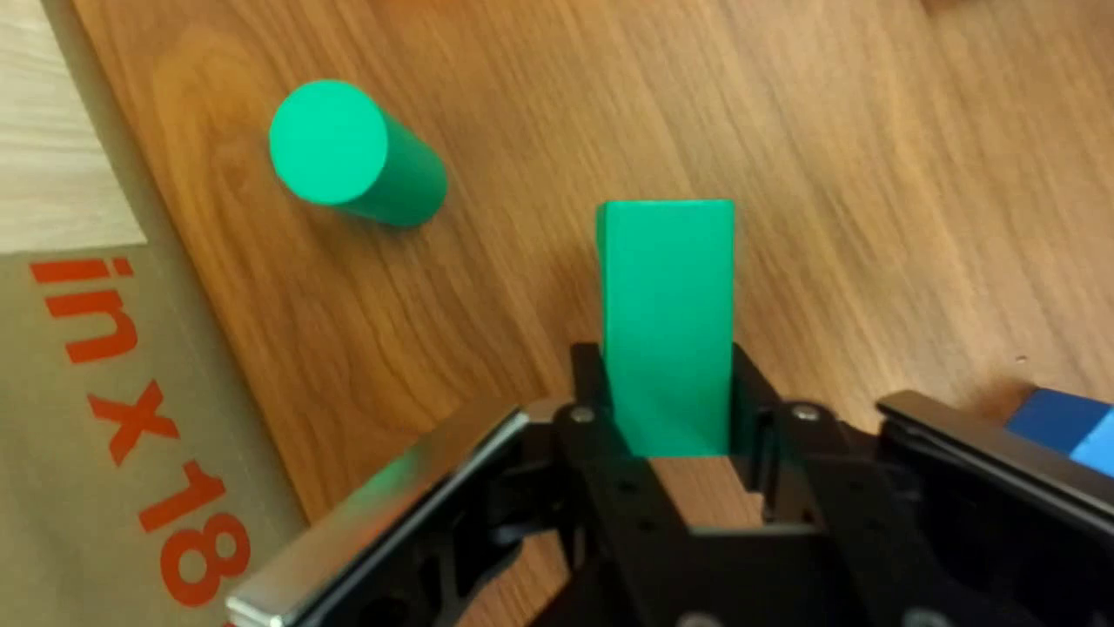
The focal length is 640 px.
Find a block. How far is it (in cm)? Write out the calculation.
Location: (669, 304)
Edge pixels: (665, 200), (665, 457)
Size in the image = 457 - 200 = 257 px
Actual size ≈ 6.2 cm
Depth = focal length * actual size / size in the image = 640 * 6.2 / 257 = 15.4 cm
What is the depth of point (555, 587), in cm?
22.7
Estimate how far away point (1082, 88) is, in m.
0.207
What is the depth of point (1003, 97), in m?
0.209
